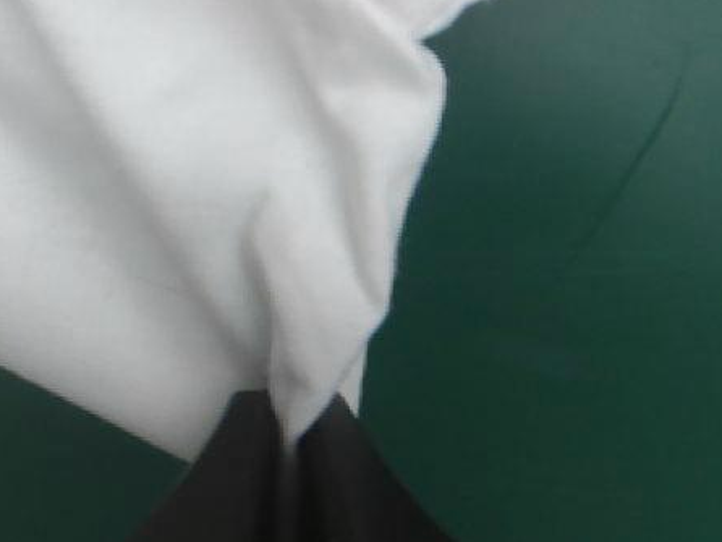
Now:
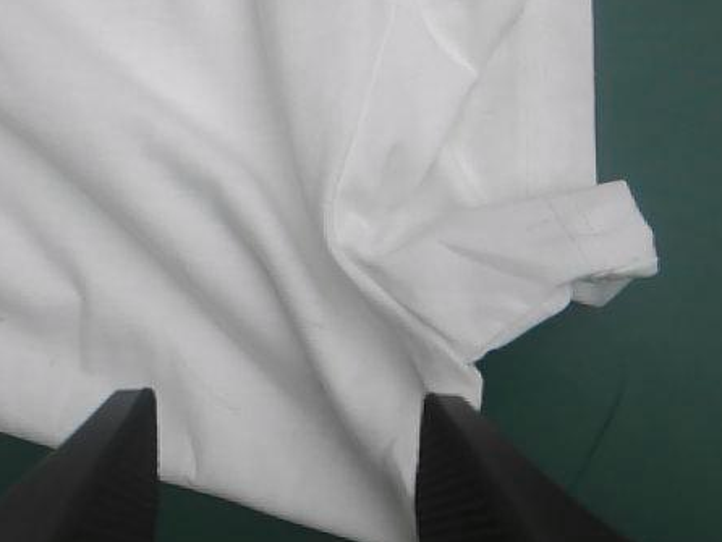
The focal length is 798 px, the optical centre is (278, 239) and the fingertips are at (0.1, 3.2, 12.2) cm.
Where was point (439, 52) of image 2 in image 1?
out of view
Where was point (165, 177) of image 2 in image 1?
out of view
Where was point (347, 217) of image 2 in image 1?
out of view
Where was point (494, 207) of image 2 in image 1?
out of view
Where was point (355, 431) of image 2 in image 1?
[165, 212]
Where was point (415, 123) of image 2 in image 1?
out of view
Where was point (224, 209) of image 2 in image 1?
out of view
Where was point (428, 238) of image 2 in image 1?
out of view
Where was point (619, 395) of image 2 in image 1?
[673, 95]
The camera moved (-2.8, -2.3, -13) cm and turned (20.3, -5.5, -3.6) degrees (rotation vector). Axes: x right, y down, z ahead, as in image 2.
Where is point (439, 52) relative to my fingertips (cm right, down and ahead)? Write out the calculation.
Match in image 1: out of view, so can't triangulate
Depth ≈ 25.4 cm
Right of the camera = (x − centre x) × depth / focal length = (439 − 278) × 25.4 / 798 = 5.1 cm
Down from the camera = (y − centre y) × depth / focal length = (52 − 239) × 25.4 / 798 = -6.0 cm
Offset = (right, down, depth) − fingertips = (5.1, -6.0, 25.4) − (0.1, 3.2, 12.2) = (5.0, -9.2, 13.2) cm
Between the fingers? no
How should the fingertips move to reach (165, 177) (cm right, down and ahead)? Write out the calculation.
Match in image 1: out of view, so can't triangulate
Depth ≈ 26.9 cm
Right of the camera = (x − centre x) × depth / focal length = (165 − 278) × 26.9 / 798 = -3.8 cm
Down from the camera = (y − centre y) × depth / focal length = (177 − 239) × 26.9 / 798 = -2.1 cm
Offset = (right, down, depth) − fingertips = (-3.8, -2.1, 26.9) − (0.1, 3.2, 12.2) = (-3.9, -5.3, 14.7) cm
Between the fingers? no
